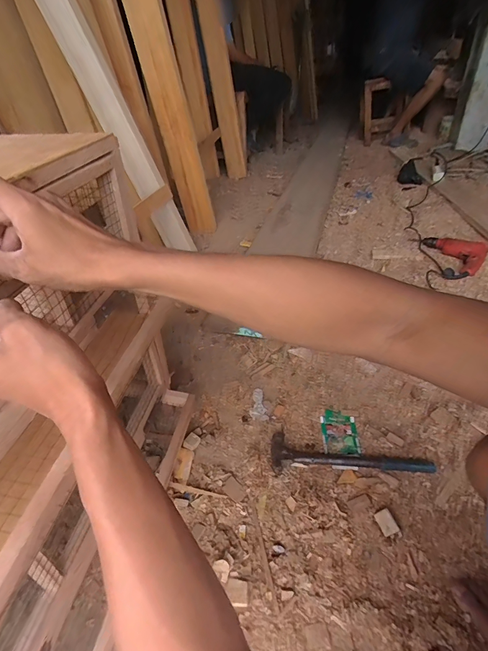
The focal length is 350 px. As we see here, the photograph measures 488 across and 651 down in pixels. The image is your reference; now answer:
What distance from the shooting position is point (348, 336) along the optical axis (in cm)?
27.8

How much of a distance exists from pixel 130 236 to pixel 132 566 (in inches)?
19.50

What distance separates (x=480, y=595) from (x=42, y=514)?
689 millimetres

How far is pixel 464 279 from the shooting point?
125.1 cm

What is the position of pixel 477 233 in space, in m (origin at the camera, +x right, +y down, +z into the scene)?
(1.001, -0.392, 1.502)

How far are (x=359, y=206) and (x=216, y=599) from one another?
1.98 metres

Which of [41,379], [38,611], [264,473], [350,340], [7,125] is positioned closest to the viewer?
[41,379]

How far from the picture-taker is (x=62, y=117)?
1427 mm

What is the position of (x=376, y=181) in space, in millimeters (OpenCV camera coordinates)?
(865, -938, 2287)

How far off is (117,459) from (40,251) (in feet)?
0.54

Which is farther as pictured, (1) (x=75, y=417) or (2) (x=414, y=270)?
(2) (x=414, y=270)

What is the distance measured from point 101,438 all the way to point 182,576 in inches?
4.24

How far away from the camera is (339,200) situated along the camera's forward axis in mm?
1973

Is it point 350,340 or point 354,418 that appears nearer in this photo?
point 350,340

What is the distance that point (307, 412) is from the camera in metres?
0.88

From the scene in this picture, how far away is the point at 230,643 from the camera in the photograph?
23.6 centimetres

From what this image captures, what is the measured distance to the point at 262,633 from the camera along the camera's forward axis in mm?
552

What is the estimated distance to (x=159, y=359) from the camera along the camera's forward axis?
777 millimetres

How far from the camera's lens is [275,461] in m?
0.76

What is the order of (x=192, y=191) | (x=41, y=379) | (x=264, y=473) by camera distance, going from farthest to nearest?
(x=192, y=191) > (x=264, y=473) > (x=41, y=379)

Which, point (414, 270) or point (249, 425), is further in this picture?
point (414, 270)

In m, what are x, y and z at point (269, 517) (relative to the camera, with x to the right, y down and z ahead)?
(0.051, 0.383, 0.699)

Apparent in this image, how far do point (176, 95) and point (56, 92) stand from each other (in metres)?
0.46
